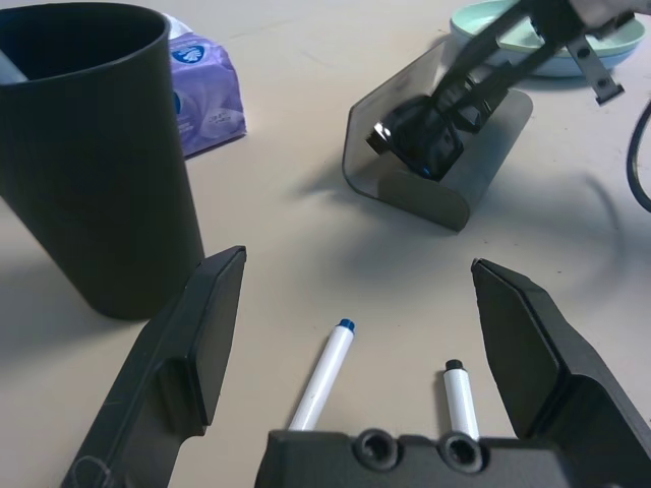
1. what is distance of the spot at pixel (23, 61) to the camera
Reply in plain English.
Maybe 0.158 meters.
2. When you look at this picture and think about how far things are from the camera, which would you say is nearer, the spot at pixel (78, 195) or the spot at pixel (422, 403)? Reply in plain English.
The spot at pixel (78, 195) is the nearer one.
3. Measure how far the spot at pixel (422, 403) and the spot at pixel (78, 195) are from each other. Reply in plain English.
That's roughly 0.150 meters.
4. Report the depth value at the spot at pixel (157, 144). Reply in plain English.
The spot at pixel (157, 144) sits about 0.142 meters away.
5. The spot at pixel (111, 153) vs the spot at pixel (566, 388): is the first one nearer the camera? Write 1 for yes and 0 for no.
0
